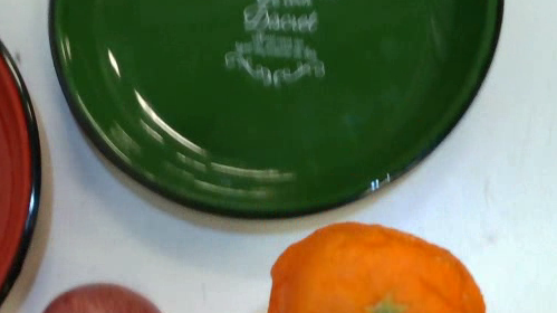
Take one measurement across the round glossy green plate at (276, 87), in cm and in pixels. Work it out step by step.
Actual span ≈ 20.4 cm
Edges: (64, 93), (476, 93)
Span in the image = 476 − 64 = 412 px
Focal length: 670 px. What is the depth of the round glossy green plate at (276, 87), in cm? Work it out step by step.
Distance = focal length × actual span / span in the image = 670 × 20.4 / 412 = 33.2 cm
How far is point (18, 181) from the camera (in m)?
0.35
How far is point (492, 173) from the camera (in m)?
0.35
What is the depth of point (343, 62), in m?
0.36
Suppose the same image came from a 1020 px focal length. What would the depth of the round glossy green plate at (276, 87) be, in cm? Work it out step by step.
Distance = focal length × actual span / span in the image = 1020 × 20.4 / 412 = 50.5 cm
